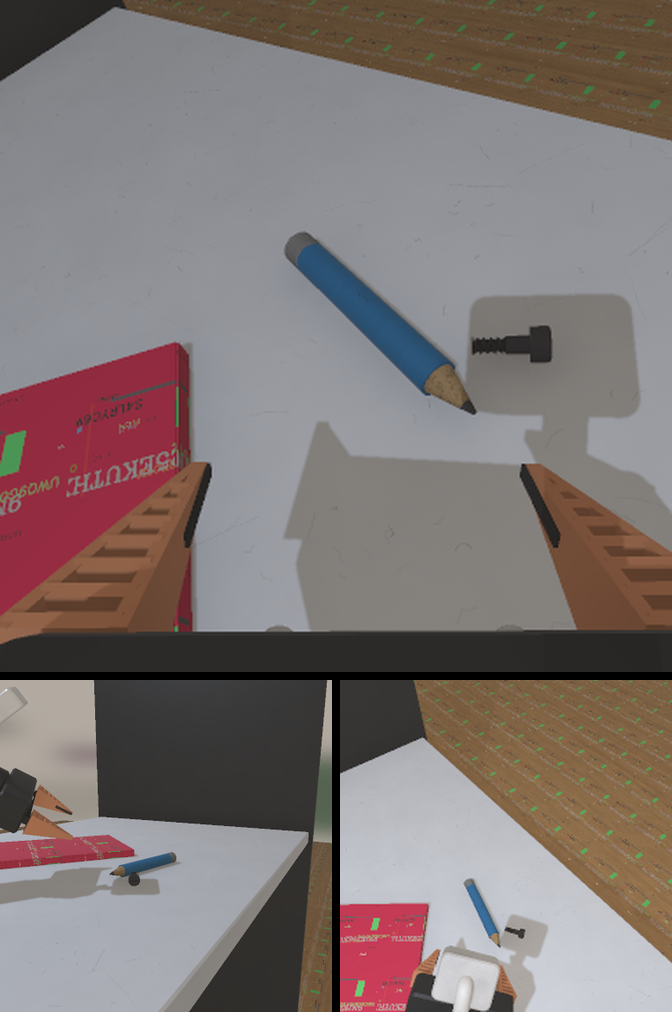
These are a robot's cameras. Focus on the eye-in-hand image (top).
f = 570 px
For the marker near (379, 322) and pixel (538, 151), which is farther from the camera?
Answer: pixel (538, 151)
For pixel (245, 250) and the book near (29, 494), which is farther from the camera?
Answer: pixel (245, 250)
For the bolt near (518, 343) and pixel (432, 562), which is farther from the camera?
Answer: the bolt near (518, 343)
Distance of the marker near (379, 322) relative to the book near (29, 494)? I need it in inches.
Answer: approximately 6.6 in
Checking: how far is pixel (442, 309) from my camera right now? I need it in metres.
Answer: approximately 0.264 m
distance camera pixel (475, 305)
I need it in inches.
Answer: approximately 10.3 in
